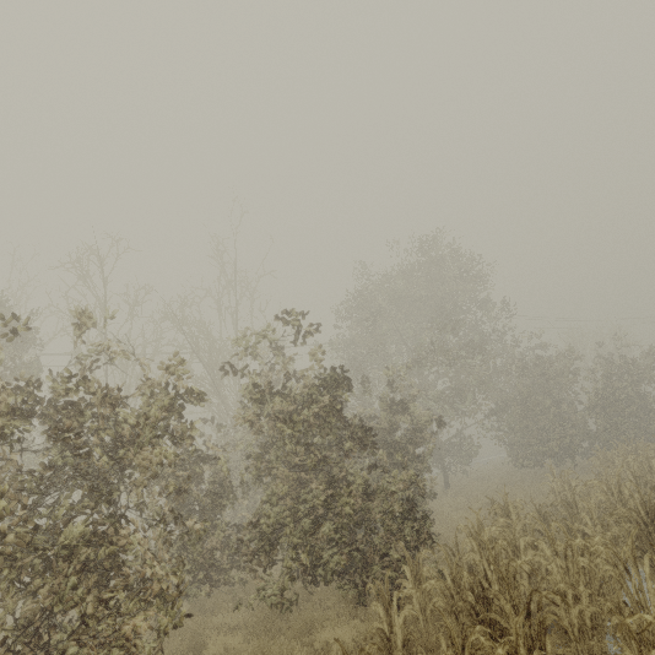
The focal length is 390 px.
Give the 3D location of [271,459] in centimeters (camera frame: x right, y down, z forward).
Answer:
(-114, 273, 803)

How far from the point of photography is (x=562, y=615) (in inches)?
211

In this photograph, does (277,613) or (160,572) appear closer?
(160,572)

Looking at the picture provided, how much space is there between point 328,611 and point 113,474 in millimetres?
5631

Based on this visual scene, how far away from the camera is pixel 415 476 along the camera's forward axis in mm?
8185

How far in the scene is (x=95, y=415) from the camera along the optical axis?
5438mm

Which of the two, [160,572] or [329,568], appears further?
[329,568]

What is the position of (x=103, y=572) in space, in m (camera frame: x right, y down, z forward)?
(-3.14, 3.45, 5.49)

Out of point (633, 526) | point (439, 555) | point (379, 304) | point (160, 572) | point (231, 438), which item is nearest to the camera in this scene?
point (160, 572)

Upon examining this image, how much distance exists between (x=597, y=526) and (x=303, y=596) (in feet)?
21.7

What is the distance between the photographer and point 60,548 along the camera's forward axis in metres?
4.64

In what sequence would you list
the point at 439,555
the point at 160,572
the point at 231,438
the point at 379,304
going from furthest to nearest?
1. the point at 379,304
2. the point at 231,438
3. the point at 439,555
4. the point at 160,572

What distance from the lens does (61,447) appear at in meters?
5.48

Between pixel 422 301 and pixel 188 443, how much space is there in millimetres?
16412

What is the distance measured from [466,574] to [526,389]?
52.8ft

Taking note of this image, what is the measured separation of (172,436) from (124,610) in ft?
7.14

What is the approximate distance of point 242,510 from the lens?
16051 millimetres

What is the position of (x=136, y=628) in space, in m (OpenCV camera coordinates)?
(-2.37, 3.75, 4.85)

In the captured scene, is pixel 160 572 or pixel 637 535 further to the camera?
pixel 637 535

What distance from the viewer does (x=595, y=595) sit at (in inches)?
210

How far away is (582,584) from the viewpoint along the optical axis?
5.52 m

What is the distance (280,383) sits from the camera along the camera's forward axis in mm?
15340

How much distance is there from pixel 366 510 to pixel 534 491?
1165cm
